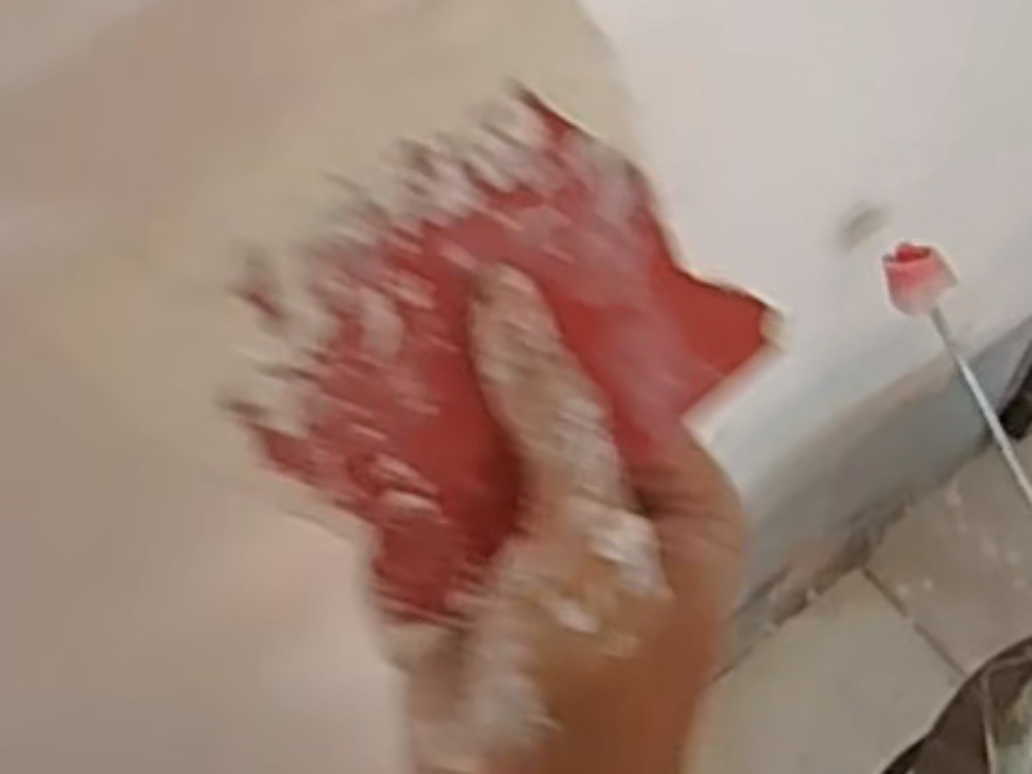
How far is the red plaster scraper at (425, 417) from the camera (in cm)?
30.0
